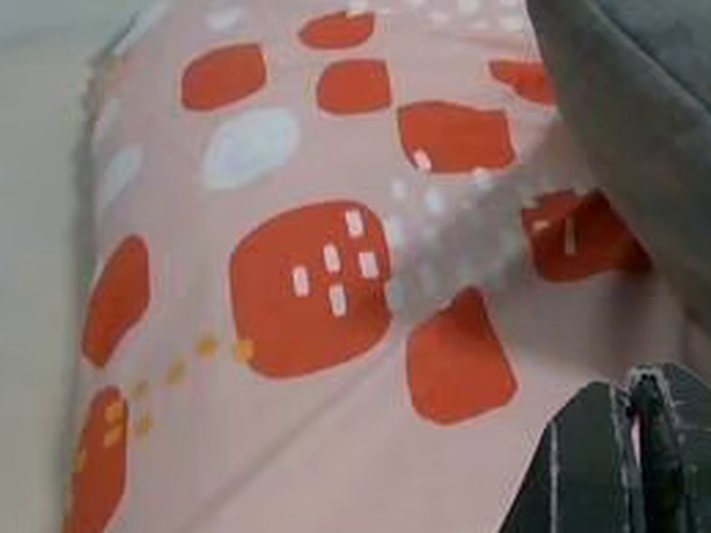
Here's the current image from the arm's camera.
In this photo, of the spot at pixel x=234, y=287 and the spot at pixel x=275, y=526, the more distant one is the spot at pixel x=234, y=287.
The image puts the spot at pixel x=550, y=449 at a depth of 9.1cm.
Along the optical axis, the spot at pixel x=215, y=399 is offset behind the spot at pixel x=635, y=523 by 32.6cm.
The estimated depth of the spot at pixel x=303, y=377 from the camera is 40.1cm.
The range from the camera to the spot at pixel x=385, y=196 is 46.9cm.
